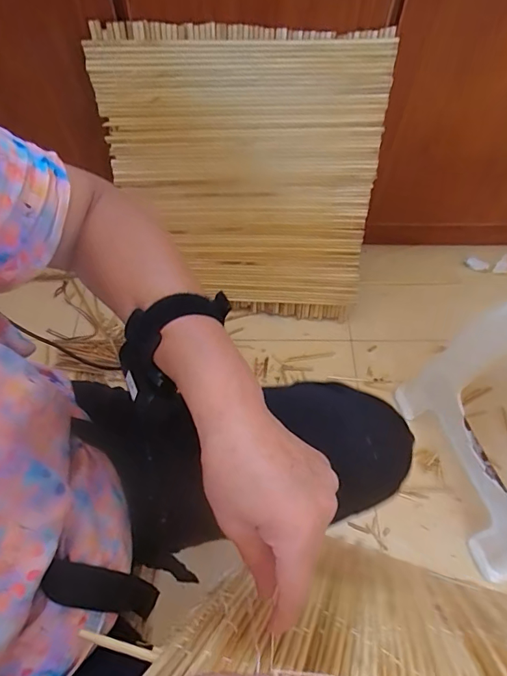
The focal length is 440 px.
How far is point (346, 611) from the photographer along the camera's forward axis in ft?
1.143

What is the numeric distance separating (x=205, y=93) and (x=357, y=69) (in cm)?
22.4

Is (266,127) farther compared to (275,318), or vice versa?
(275,318)

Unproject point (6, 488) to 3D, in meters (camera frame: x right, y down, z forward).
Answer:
(-0.160, 0.097, 0.284)

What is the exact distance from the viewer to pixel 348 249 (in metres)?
0.815

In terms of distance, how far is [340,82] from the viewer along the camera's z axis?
2.114 ft

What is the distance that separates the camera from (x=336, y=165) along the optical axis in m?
0.722

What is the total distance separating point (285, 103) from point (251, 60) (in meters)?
0.077

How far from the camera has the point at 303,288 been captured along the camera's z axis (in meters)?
0.870

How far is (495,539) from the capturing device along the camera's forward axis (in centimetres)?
65.5

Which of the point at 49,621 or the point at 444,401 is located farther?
the point at 444,401

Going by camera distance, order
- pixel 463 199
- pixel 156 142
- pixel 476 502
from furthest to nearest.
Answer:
pixel 463 199
pixel 476 502
pixel 156 142

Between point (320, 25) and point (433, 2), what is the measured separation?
0.494 feet

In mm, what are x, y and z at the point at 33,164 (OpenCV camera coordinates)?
(-148, -116, 294)

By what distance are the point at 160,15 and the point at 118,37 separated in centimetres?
6.5

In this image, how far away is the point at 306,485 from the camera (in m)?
0.257

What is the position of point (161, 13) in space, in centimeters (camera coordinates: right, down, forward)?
(-12.5, -44.0, 59.5)

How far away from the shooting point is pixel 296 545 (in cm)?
24.4

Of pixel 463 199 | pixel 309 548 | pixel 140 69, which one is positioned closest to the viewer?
pixel 309 548

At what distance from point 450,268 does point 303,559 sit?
0.892 meters

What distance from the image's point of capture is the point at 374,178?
0.734 metres

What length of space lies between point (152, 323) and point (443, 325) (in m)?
0.780

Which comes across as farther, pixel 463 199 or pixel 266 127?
pixel 463 199
